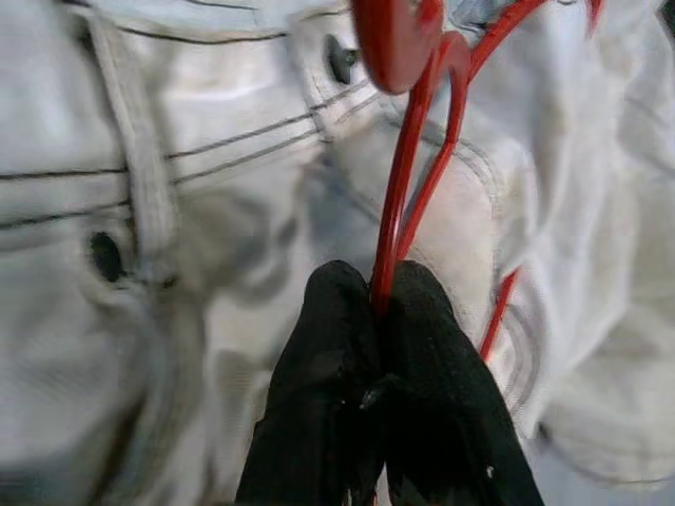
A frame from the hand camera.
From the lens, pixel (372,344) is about 7 cm away.
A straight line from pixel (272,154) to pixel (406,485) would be 10 cm long.
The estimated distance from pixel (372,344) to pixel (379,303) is 1 cm.
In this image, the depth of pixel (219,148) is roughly 12 cm.
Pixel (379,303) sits 8 cm from the camera.
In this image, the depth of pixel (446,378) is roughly 6 cm.
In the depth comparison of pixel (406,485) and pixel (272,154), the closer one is pixel (406,485).
